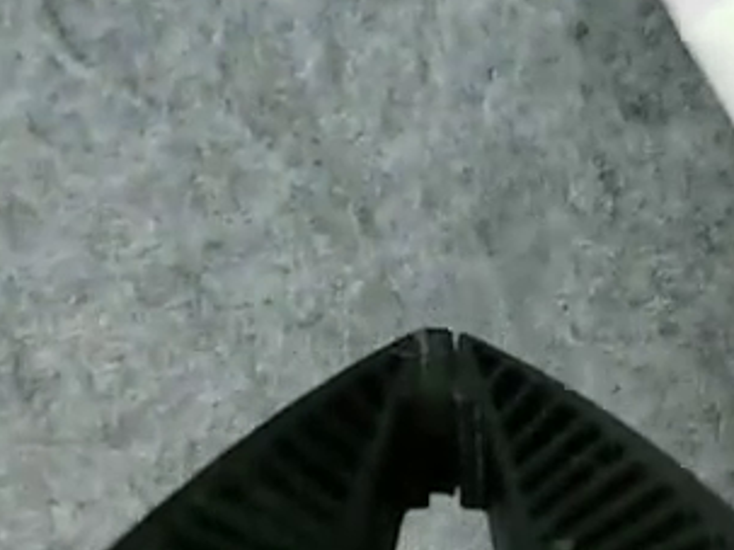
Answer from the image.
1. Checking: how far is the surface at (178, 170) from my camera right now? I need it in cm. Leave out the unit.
22.7
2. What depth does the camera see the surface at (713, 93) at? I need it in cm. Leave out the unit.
21.1
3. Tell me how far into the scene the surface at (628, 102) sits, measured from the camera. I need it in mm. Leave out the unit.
213
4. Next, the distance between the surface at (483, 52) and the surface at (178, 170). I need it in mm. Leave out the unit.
66
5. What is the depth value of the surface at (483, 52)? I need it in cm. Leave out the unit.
21.5
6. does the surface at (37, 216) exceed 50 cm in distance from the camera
No.
